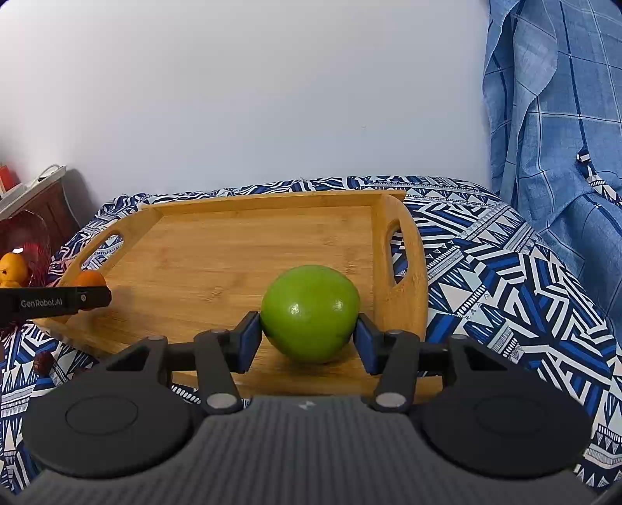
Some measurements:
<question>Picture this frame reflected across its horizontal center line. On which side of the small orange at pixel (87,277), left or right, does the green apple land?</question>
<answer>Right</answer>
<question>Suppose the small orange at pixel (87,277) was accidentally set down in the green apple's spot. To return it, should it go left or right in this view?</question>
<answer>Left</answer>
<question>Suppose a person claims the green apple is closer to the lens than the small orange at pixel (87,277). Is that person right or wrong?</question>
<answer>Right</answer>
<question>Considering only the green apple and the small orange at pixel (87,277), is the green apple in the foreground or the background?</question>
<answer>The foreground</answer>
